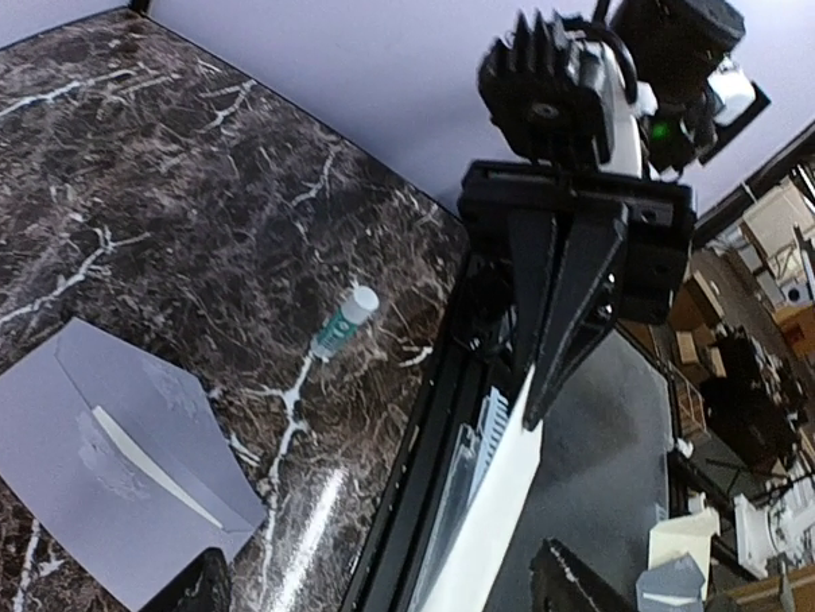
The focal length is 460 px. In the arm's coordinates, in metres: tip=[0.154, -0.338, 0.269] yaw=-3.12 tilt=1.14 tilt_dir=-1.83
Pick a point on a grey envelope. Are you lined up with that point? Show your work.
Grey envelope: at (41, 423)
Where the gripper would land if lowered straight down: (195, 596)
Gap right in the image ≈ -0.135 m
Gap up in the image ≈ 0.095 m
Image right, in the arm's axes = (cos(yaw), sin(yaw)) = (cos(-3.12), sin(-3.12)) = (-1.000, -0.022)
Image up, in the arm's axes = (-sin(yaw), cos(yaw)) = (0.022, -1.000)
Move = gap right · image right + gap up · image up = -0.135 · (-1.000, -0.022) + 0.095 · (0.022, -1.000) = (0.137, -0.092) m
Target = tip + move = (0.154, -0.338) + (0.137, -0.092) = (0.291, -0.430) m
Distance to move = √(0.137² + (-0.092)²) = 0.165 m
Lined up (within 0.02 m)? 0.165 ≥ 0.02, so no
